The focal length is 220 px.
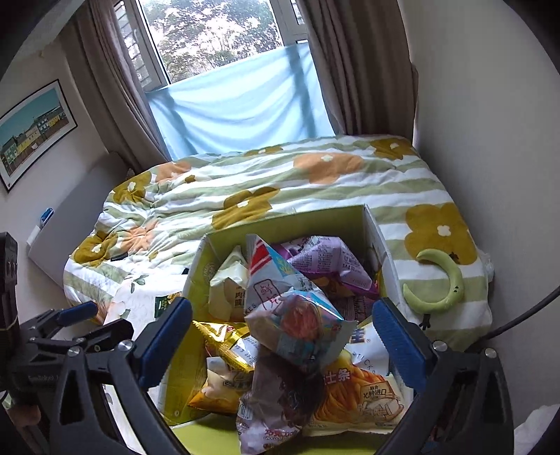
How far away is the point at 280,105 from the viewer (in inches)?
48.98

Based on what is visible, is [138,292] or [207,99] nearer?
[138,292]

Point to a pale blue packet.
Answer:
(298,321)

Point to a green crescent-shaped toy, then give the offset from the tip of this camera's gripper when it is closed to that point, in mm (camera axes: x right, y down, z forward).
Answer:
(454, 284), offset (449, 81, 281)

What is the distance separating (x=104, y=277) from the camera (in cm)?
79.4

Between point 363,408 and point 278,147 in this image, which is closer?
point 363,408

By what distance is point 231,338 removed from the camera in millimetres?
198

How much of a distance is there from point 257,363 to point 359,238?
0.223 meters

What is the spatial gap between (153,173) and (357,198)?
1241 millimetres

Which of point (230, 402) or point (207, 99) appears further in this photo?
point (207, 99)

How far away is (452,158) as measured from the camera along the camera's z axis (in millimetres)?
693

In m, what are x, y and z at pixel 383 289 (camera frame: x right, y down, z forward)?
(0.118, 0.058, 0.223)

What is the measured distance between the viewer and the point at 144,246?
0.920m

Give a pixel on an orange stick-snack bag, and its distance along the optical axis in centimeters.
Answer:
[354, 389], 13.0 centimeters

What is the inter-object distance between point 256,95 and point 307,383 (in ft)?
4.956

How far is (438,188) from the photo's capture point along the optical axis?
2.131ft

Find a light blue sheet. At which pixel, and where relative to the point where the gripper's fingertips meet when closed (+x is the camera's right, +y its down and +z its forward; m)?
[242, 112], offset (-0.271, -0.919, 1.160)

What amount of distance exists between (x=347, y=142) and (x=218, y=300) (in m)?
1.093

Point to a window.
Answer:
(217, 31)

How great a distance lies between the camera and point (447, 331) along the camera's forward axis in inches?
15.05

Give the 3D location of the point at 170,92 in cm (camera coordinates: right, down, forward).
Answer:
(-80.7, -107.2, 113.8)

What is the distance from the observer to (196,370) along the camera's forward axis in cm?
23.2

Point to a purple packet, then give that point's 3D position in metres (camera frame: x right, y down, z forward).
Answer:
(329, 261), at (0.056, 0.026, 0.246)
